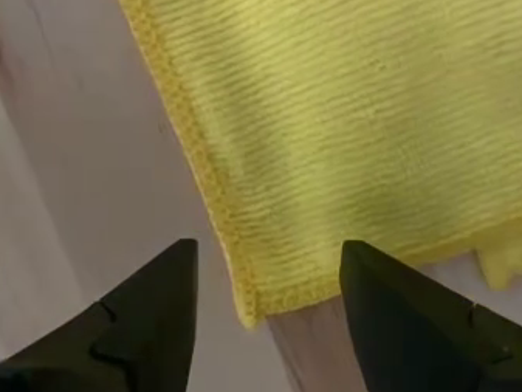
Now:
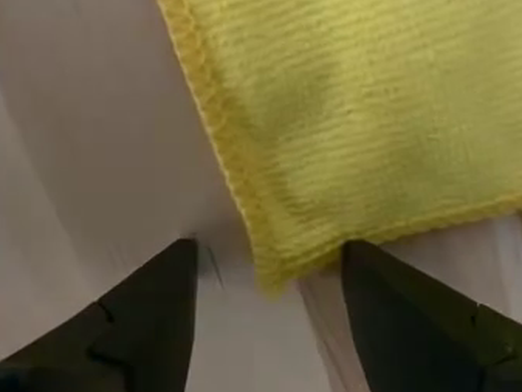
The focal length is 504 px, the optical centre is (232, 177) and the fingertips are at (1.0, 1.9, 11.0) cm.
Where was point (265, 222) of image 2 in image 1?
[243, 257]
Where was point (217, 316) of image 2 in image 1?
[202, 348]
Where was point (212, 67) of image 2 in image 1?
[198, 128]
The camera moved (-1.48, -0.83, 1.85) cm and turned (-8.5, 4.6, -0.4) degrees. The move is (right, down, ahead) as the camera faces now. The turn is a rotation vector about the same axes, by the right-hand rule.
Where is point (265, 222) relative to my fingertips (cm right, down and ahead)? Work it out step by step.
Match in image 1: (243, 257)
Lens distortion: small
With the camera's turn undone = (243, 257) rotated by (8.5, -4.6, 0.4) degrees = (202, 182)
Shift in x = 202 - 265 = -63 px
Pixels from centre = 202 - 232 = -30 px
Depth = (focal length * move right - pixels from centre * move ahead) / shift = (504 * (-1.48) - (-30) * 1.85) / (-63) = (-745.92 - (-55.5)) / (-63) = -690.42 / (-63) = 11.0 cm
Right of the camera = (x - centre x) * depth / focal length = (265 - 232) * 11.0 / 504 = 0.7 cm
Down from the camera = (y - centre y) * depth / focal length = (222 - 177) * 11.0 / 504 = 1.0 cm
Offset = (right, down, depth) - fingertips = (0.7, 1.0, 11.0) - (1.0, 1.9, 11.0) = (-0.3, -0.9, 0.0) cm
Would closing now pinch that exact spot? yes
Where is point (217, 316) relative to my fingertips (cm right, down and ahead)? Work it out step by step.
Match in image 1: (202, 348)
Lens distortion: small
With the camera's turn undone = (202, 348) rotated by (8.5, -4.6, 0.4) degrees = (162, 269)
Shift in x = 162 - 217 = -55 px
Pixels from centre = 162 - 232 = -70 px
Depth = (focal length * move right - pixels from centre * move ahead) / shift = (504 * (-1.48) - (-70) * 1.85) / (-55) = (-745.92 - (-129.5)) / (-55) = -616.42 / (-55) = 11.2 cm
Right of the camera = (x - centre x) * depth / focal length = (217 - 232) * 11.2 / 504 = -0.3 cm
Down from the camera = (y - centre y) * depth / focal length = (316 - 177) * 11.2 / 504 = 3.1 cm
Offset = (right, down, depth) - fingertips = (-0.3, 3.1, 11.2) - (1.0, 1.9, 11.0) = (-1.3, 1.2, 0.2) cm
Would closing now pinch that exact spot? maybe
